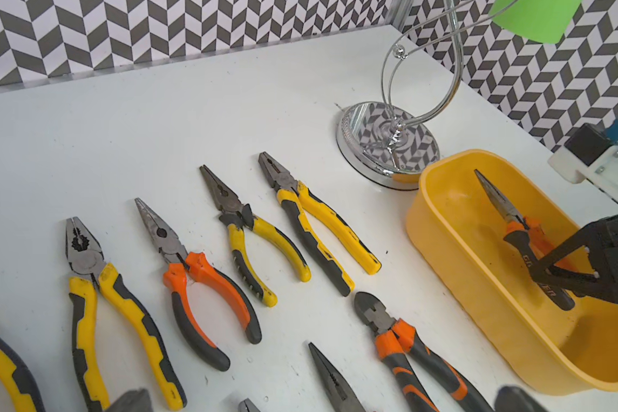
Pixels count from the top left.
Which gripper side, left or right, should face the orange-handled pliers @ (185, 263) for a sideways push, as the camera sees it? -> left
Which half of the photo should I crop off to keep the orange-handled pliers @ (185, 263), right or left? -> right
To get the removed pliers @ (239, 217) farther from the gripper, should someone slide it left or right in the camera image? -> left
